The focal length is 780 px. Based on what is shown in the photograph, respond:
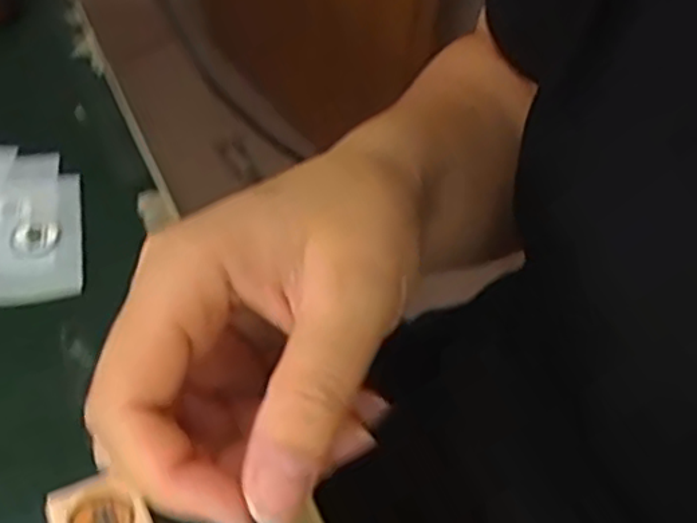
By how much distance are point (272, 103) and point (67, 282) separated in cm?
134.5

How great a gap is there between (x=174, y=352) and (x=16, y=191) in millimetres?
204

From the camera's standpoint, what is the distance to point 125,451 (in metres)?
0.18

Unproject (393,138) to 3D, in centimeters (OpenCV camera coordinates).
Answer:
(1.5, -4.1, 26.3)

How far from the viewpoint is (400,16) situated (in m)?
1.53

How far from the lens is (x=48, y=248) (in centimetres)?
32.9

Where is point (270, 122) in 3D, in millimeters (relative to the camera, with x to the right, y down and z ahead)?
(-166, -293, 1635)

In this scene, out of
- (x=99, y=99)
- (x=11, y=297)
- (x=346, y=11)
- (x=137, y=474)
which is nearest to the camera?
(x=137, y=474)

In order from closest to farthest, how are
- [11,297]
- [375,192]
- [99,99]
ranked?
[375,192] < [11,297] < [99,99]

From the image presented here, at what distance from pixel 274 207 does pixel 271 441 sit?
0.06 metres

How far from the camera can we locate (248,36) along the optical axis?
1.59m

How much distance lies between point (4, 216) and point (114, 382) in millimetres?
192

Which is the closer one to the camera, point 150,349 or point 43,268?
point 150,349

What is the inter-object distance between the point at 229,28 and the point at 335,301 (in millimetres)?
1519

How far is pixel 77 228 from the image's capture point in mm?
336

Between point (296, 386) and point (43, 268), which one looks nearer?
point (296, 386)

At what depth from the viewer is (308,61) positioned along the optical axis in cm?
153.5

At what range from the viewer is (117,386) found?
0.18 meters

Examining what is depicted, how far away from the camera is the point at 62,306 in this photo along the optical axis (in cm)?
31.1

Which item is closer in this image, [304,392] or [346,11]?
[304,392]

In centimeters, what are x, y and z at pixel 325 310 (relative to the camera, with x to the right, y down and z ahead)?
(-0.6, 1.2, 19.2)

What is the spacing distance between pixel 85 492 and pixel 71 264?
10.9cm

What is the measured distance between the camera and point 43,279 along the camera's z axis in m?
0.32
